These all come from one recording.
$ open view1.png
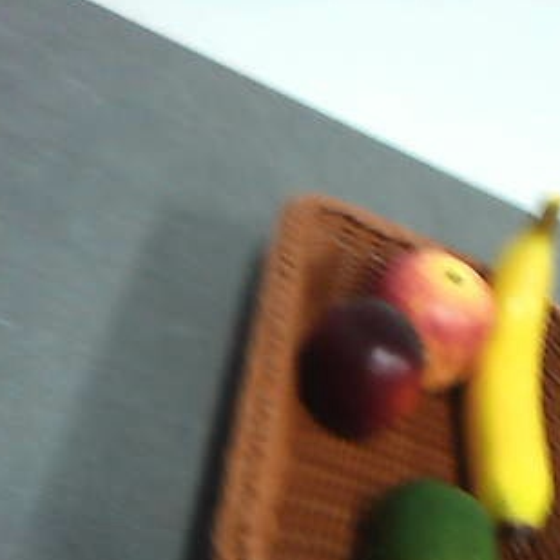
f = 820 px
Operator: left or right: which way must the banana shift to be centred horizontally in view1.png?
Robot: left
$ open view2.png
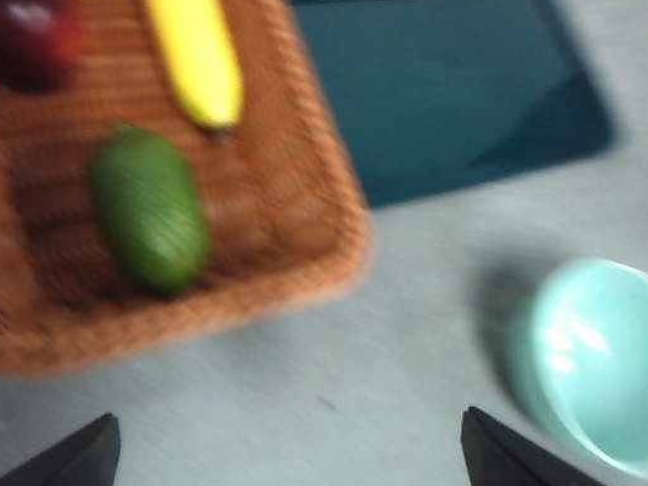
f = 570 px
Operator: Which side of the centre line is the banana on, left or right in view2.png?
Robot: left
